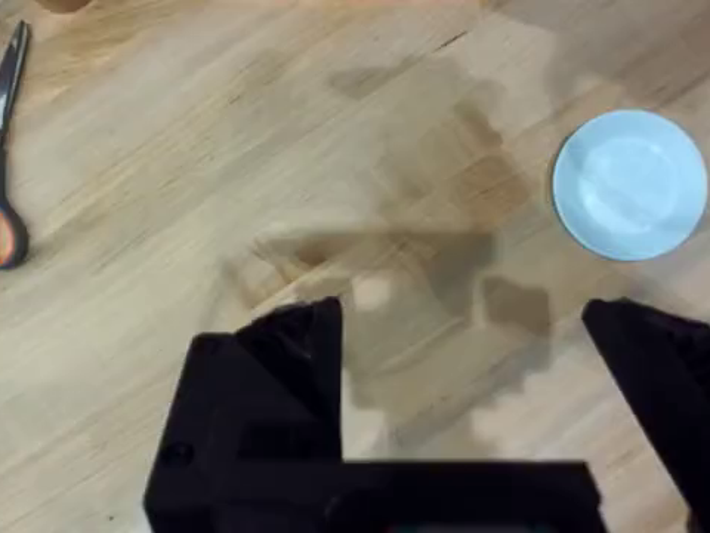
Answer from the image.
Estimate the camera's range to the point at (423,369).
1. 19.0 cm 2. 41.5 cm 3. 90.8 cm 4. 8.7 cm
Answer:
2
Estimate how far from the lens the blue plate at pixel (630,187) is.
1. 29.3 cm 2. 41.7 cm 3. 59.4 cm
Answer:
2
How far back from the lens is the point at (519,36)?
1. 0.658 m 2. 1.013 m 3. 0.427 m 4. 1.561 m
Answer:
3
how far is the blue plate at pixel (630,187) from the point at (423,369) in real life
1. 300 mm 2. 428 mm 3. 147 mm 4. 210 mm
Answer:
4
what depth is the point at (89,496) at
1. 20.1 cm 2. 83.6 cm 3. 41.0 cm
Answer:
3
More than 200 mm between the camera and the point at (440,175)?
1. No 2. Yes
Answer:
2
